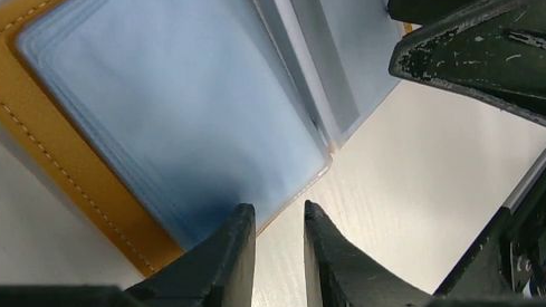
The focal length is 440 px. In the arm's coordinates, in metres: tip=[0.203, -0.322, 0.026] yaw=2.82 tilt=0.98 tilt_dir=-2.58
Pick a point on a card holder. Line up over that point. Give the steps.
Card holder: pixel (181, 82)
Going straight down, the gripper lands at: (269, 211)
Offset right in the picture ~ -0.034 m
Offset up in the picture ~ 0.045 m
Picture right, in the arm's axes = (cos(yaw), sin(yaw)) = (cos(2.82), sin(2.82)) = (-0.949, 0.316)
Picture up, in the arm's axes = (-sin(yaw), cos(yaw)) = (-0.316, -0.949)
Move = offset right * picture right + offset up * picture up = -0.034 * (-0.949, 0.316) + 0.045 * (-0.316, -0.949) = (0.018, -0.053) m
Target = tip + move = (0.203, -0.322) + (0.018, -0.053) = (0.221, -0.375) m
Length of the move = sqrt(0.018**2 + (-0.053)**2) = 0.056 m
Lined up before moving (within 0.02 m)? 0.056 >= 0.02, so no
